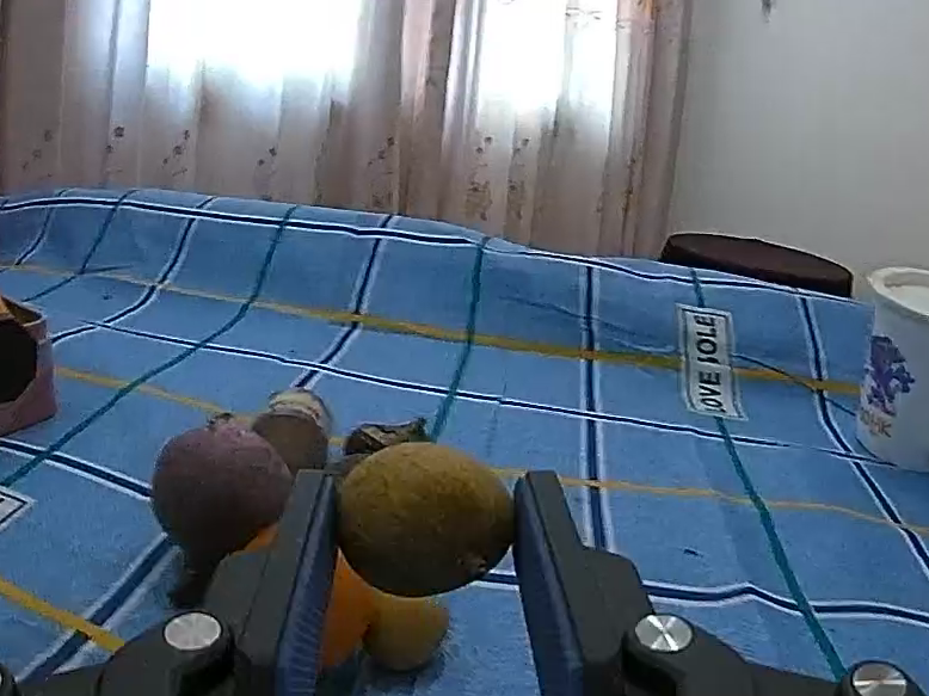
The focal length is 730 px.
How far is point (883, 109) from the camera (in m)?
2.04
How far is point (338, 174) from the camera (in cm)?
159.8
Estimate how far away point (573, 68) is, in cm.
211.9
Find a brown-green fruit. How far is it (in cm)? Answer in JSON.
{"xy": [426, 523], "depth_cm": 11.1}
